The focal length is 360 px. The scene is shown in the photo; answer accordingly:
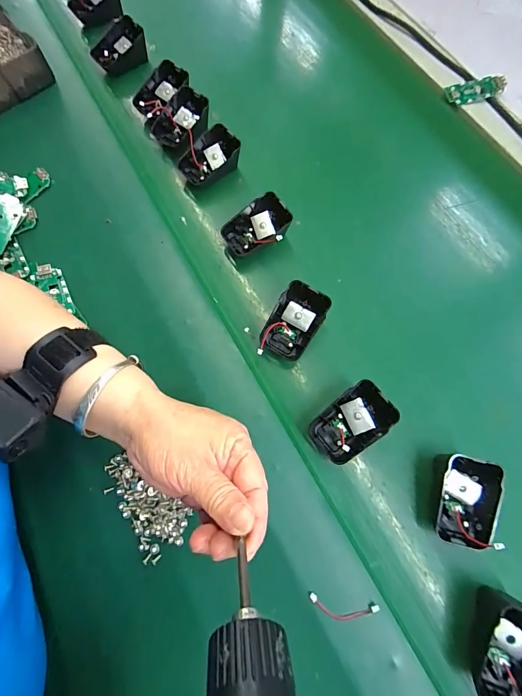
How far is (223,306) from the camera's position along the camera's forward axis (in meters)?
0.365

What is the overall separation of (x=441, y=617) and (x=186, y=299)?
34.4cm

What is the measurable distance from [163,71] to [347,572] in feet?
1.800

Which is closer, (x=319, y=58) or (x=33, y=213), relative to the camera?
(x=33, y=213)

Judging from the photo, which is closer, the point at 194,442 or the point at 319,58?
the point at 194,442

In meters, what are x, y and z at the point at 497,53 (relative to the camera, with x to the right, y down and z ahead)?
(0.367, -0.460, 0.528)

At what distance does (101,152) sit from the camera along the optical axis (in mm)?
405

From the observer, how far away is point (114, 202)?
0.383 m

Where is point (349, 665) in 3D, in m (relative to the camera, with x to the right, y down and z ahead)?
(0.064, 0.231, 0.288)

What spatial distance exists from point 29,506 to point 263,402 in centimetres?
21.1

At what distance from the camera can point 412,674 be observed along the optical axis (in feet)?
0.960

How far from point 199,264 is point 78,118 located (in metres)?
0.263

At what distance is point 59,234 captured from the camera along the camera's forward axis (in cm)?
37.1

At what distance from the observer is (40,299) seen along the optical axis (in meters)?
0.268

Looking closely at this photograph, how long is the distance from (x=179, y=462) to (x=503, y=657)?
0.934ft

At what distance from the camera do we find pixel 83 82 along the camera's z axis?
417 mm

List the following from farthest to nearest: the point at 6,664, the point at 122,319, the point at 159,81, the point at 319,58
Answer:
the point at 319,58 > the point at 159,81 > the point at 122,319 > the point at 6,664

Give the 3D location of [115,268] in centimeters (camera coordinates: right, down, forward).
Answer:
(-15.3, -8.5, 35.9)

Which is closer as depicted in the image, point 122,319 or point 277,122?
point 122,319

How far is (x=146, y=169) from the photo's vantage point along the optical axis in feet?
1.295

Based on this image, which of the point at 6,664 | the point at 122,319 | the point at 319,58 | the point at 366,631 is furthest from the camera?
the point at 319,58

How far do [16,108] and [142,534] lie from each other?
507 millimetres

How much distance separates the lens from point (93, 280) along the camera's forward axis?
1.165 ft
